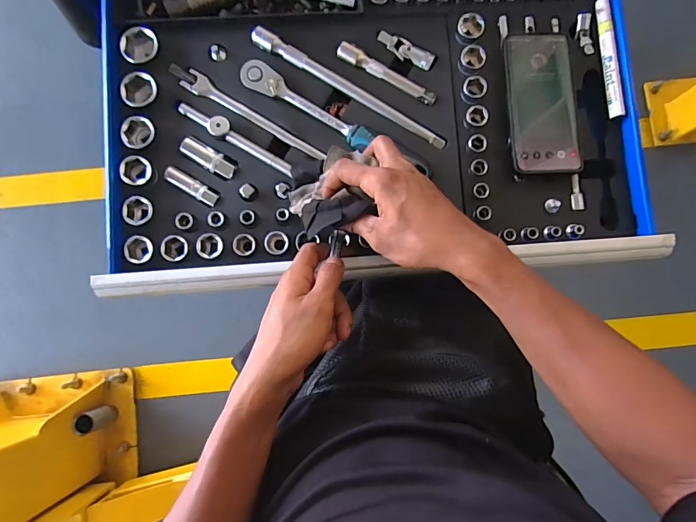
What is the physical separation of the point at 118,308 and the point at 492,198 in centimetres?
131.2

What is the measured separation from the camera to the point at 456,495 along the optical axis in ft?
0.904

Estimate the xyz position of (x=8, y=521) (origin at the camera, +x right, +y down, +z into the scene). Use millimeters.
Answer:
(-704, 544, 867)

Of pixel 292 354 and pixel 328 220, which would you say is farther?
pixel 328 220

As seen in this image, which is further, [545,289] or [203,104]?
[203,104]

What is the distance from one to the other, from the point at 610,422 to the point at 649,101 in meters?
1.303

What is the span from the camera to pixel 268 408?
33.7 cm

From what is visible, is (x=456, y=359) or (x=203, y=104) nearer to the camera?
(x=456, y=359)

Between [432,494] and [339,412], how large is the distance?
0.125 metres

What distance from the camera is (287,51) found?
0.473 metres

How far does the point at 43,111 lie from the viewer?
1.516m

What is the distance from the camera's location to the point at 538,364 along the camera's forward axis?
0.342 m

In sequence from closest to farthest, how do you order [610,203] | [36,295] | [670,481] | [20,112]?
[670,481] < [610,203] < [36,295] < [20,112]

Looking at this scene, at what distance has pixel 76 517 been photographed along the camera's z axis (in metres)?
0.996

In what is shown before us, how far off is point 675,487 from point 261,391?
0.313 m

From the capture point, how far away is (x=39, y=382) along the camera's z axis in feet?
4.042

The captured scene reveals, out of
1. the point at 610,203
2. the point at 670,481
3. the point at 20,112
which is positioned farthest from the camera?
the point at 20,112

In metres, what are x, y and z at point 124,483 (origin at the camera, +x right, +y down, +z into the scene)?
(-0.615, 0.618, 1.146)

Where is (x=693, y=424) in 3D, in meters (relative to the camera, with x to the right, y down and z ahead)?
(0.245, 0.116, 0.280)

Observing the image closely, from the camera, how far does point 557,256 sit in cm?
41.7

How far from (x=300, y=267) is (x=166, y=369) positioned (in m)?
1.088

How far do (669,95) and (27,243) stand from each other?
6.668ft

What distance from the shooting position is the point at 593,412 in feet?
1.034
